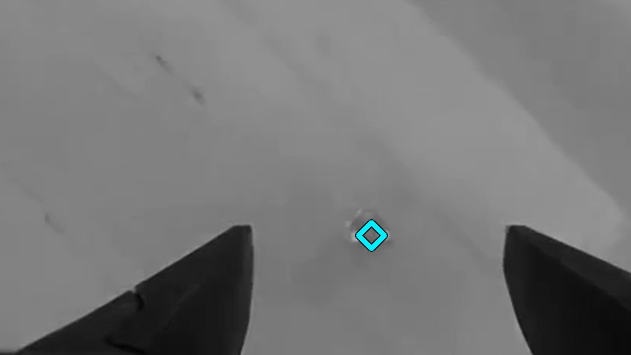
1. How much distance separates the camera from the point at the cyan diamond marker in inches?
I'd say 6.6 inches.
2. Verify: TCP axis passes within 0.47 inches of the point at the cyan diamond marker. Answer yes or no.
no
